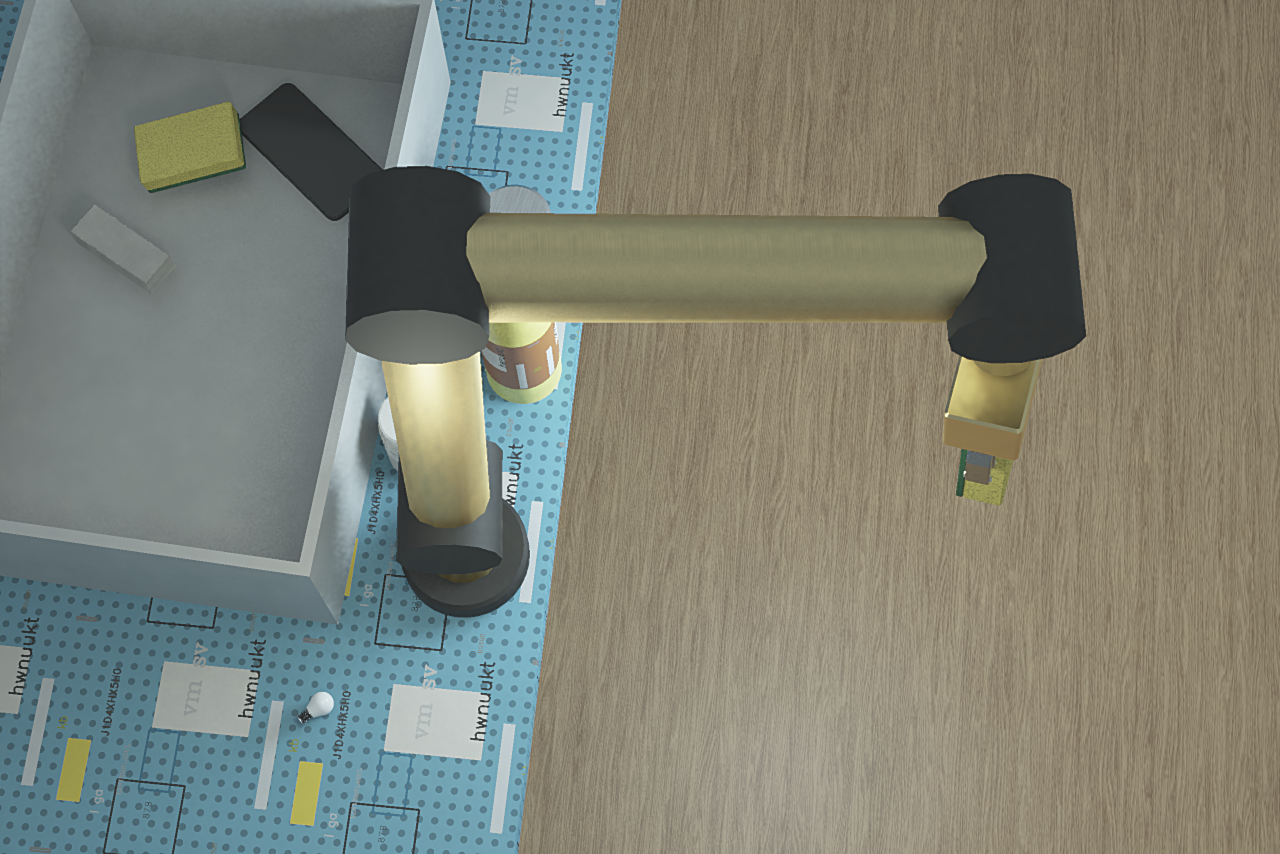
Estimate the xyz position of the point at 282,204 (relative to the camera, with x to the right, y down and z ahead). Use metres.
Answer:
(-0.372, -0.231, 2.135)

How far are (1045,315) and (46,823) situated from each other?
3.565 ft

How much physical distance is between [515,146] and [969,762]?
1.173 meters

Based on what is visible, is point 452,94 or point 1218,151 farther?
point 1218,151

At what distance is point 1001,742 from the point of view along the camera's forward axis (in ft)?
9.331

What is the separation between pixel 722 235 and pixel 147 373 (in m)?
0.898

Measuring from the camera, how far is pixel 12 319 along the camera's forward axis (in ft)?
6.837

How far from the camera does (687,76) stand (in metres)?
3.208

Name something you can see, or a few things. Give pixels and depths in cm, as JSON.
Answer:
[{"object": "sponge", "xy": [189, 147], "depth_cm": 212.0}]

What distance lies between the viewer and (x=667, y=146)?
3167 mm

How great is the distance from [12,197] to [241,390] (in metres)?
0.295

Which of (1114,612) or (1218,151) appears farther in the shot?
(1218,151)

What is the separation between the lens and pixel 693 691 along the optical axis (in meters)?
2.874

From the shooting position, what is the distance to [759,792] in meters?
2.825

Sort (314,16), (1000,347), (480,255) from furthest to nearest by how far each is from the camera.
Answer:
(314,16) > (1000,347) > (480,255)

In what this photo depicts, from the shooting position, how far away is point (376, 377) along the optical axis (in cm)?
200.4

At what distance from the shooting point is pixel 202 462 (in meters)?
2.039

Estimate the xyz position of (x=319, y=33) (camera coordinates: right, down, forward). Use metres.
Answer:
(-0.329, -0.404, 2.107)
